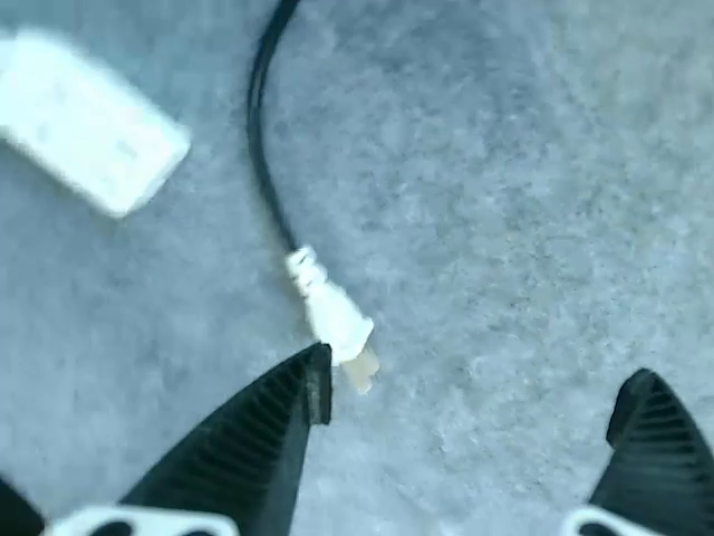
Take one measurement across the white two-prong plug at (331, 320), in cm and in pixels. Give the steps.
Real span: about 1.7 cm
Edge pixels: (314, 332), (355, 306)
Span in pixels = sqrt((355 - 314)^2 + (332 - 306)^2) = 49 px
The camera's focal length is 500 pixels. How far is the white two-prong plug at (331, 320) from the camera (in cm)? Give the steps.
Distance = focal length * real span / span in pixels = 500 * 1.7 / 49 = 17.3 cm
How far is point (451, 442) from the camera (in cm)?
20.1
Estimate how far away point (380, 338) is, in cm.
18.2
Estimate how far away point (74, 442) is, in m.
0.193
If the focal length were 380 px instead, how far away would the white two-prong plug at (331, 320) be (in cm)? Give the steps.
Distance = focal length * real span / span in pixels = 380 * 1.7 / 49 = 13.2 cm
